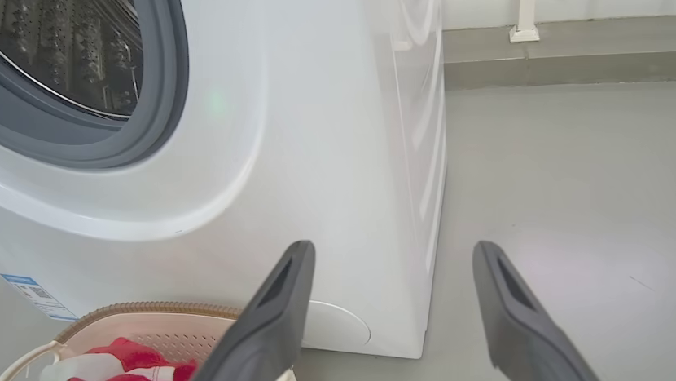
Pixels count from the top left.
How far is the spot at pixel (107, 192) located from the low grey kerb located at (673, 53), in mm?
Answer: Roughly 1001 mm.
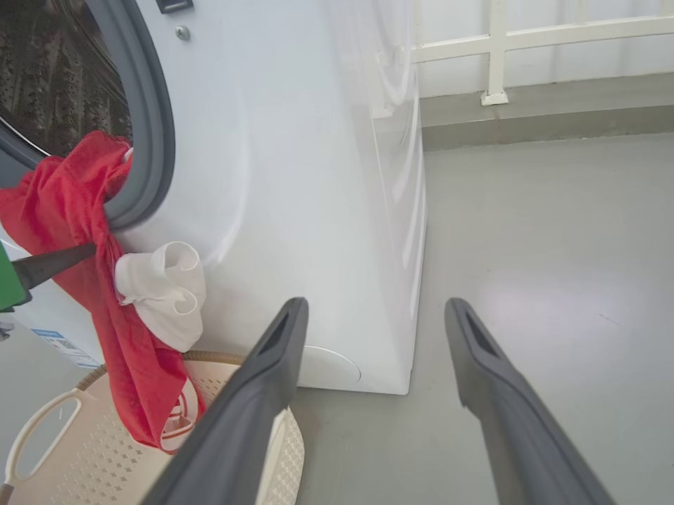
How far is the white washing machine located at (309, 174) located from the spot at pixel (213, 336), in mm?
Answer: Roughly 266 mm.
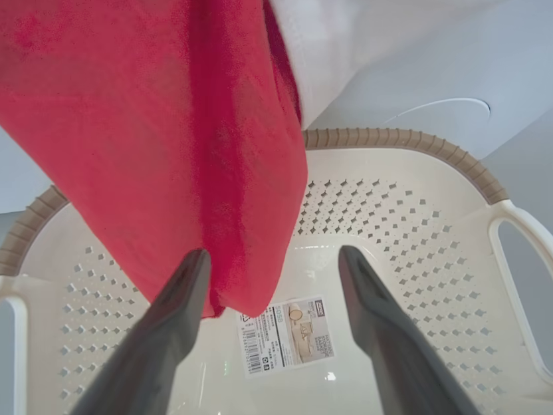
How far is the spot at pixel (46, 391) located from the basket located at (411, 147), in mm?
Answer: Roughly 245 mm.
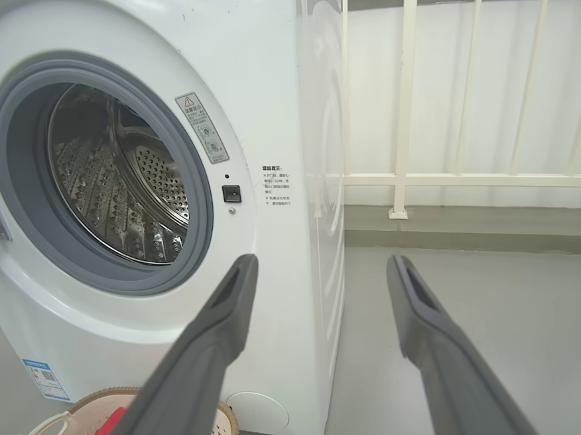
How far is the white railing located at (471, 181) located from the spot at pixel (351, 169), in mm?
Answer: Roughly 390 mm.
